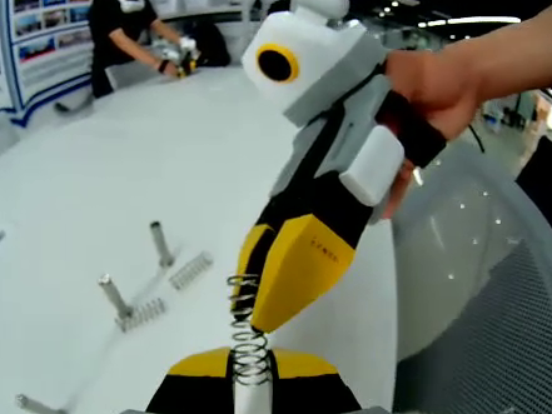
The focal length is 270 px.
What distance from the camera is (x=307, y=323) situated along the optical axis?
0.229m

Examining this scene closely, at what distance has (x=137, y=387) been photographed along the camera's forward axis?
0.525 feet

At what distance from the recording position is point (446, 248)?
27.9cm

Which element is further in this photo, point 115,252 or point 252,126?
point 252,126

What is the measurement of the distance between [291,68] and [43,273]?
1.158ft

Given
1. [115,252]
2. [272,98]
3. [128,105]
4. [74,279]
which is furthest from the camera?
[128,105]

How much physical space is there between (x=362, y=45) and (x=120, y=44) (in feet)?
4.636

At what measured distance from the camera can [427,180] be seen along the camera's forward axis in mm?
345

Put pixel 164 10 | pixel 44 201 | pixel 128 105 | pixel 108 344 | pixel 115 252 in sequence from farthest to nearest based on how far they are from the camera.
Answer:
pixel 164 10
pixel 128 105
pixel 44 201
pixel 115 252
pixel 108 344

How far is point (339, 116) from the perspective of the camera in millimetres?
144

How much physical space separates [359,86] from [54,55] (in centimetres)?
256.0

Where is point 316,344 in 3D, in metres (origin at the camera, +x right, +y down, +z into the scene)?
(0.038, 0.121, 0.212)

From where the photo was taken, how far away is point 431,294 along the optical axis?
26.1 centimetres

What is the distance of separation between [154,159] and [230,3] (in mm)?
2637

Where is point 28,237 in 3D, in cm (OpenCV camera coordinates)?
(-37.9, 3.9, 27.5)

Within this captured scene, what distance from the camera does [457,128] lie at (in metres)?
0.153

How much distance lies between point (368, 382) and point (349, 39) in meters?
0.249

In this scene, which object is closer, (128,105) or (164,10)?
(128,105)

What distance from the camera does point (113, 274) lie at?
0.821 ft

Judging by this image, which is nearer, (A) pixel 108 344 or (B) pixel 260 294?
(B) pixel 260 294

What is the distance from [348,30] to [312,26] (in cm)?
2.0

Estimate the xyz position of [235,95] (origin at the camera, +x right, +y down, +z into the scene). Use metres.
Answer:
(-0.132, -0.393, 0.870)

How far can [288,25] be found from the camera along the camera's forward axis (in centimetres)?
12.1
